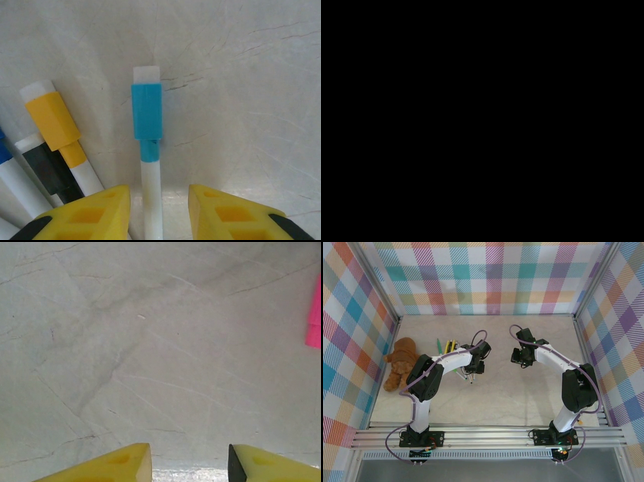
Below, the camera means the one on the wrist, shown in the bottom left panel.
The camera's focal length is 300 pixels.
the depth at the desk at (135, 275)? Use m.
roughly 0.170 meters
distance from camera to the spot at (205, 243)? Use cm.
roughly 15.4 centimeters
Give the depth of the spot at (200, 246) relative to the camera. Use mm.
roughly 155 millimeters
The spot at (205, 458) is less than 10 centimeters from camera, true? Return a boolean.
false
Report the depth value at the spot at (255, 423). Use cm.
roughly 16.3 centimeters
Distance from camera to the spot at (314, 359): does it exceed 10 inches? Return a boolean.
false
